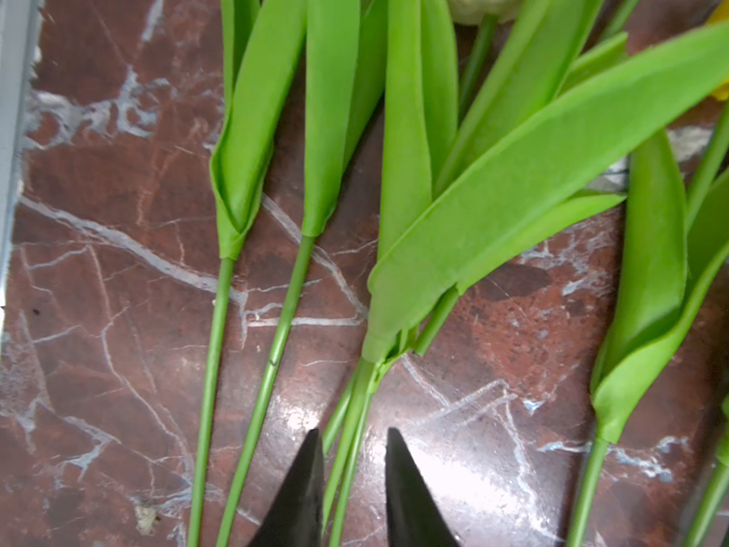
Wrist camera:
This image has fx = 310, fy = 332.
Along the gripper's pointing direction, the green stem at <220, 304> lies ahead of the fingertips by 1.8 inches.
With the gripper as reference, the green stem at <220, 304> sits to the left.
